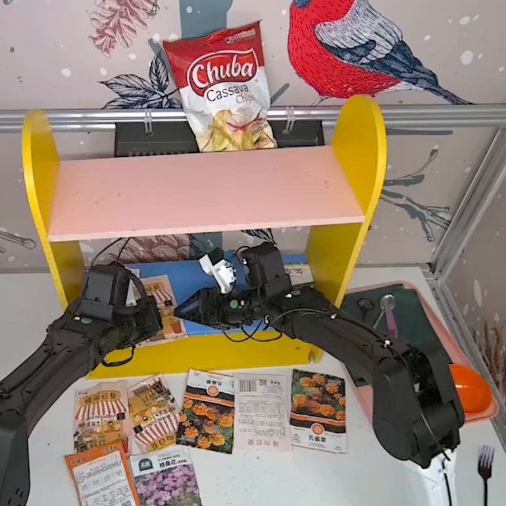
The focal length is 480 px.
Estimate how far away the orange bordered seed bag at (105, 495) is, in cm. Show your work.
Opposite edges: (76, 502), (134, 488)
Actual span ~ 10.7 cm
Apparent span = sqrt((134 - 76)**2 + (502 - 488)**2) = 60 px
Distance from the camera = focal length * actual span / apparent span = 480 * 10.7 / 60 = 85.6 cm
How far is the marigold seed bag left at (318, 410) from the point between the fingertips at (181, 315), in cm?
34.2
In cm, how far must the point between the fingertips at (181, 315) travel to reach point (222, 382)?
18.6
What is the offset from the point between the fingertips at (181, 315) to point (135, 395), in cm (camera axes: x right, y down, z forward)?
-9.7, 16.9, 7.0
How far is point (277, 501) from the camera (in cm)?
86.6
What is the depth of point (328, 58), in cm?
90.6
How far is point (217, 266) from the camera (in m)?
0.892
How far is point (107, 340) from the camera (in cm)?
68.4
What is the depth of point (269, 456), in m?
0.917
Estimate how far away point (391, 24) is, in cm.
85.5
